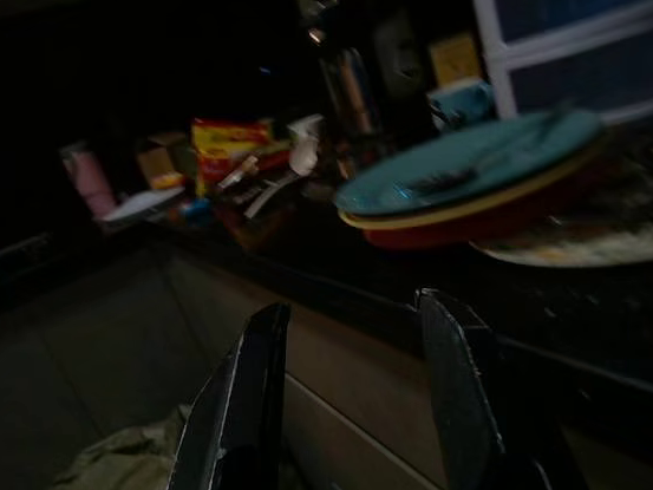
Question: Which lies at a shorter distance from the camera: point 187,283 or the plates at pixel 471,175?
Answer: The plates at pixel 471,175

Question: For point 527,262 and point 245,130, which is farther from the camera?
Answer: Point 245,130

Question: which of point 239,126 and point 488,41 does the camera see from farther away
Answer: Point 239,126

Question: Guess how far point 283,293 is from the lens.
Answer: 48.2 centimetres

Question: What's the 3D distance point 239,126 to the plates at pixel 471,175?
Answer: 74.4 centimetres

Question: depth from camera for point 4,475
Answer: 96.8 centimetres

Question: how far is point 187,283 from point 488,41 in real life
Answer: 75.4 centimetres

